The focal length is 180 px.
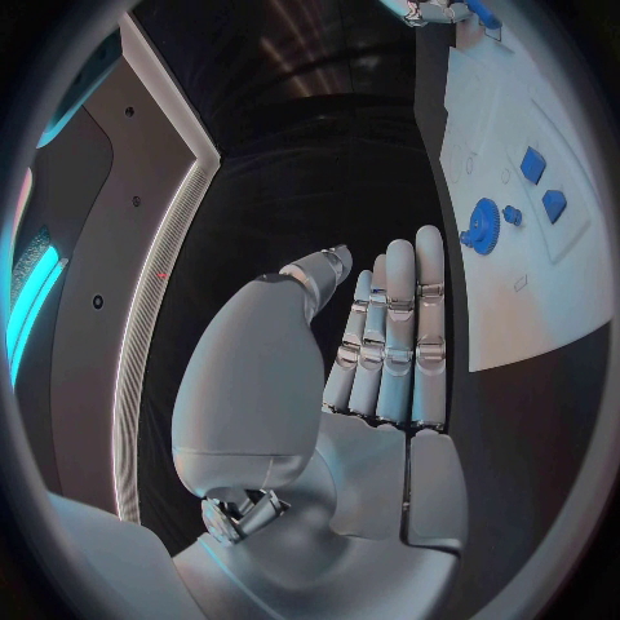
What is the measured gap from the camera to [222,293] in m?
0.94

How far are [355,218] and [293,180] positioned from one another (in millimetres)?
480

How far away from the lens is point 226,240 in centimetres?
104.1

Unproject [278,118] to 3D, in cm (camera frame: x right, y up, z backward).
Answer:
(-28.2, 125.3, -109.4)

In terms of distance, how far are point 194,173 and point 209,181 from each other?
0.557 ft

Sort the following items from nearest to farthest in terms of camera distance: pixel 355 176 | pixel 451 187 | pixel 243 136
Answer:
pixel 451 187 → pixel 355 176 → pixel 243 136

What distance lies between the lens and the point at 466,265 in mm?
219

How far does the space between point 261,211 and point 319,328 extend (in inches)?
27.93

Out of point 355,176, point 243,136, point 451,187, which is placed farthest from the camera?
point 243,136

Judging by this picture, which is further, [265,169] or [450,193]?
[265,169]

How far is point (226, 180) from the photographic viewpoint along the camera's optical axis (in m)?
1.25

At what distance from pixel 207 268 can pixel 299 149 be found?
92.3cm

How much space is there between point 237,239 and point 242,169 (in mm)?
618

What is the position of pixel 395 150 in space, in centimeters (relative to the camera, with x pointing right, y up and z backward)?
(50.4, 77.0, -82.5)

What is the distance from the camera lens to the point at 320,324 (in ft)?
2.40

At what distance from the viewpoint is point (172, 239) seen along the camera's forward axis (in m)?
1.16

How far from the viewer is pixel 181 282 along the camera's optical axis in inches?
43.58

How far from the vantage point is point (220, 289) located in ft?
3.14

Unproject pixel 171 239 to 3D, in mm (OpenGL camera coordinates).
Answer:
(-1193, 468, -1144)

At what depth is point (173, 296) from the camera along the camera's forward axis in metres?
1.10

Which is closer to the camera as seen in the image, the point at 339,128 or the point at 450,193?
the point at 450,193

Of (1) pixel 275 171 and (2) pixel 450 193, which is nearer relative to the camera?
(2) pixel 450 193

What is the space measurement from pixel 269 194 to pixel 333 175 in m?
0.42
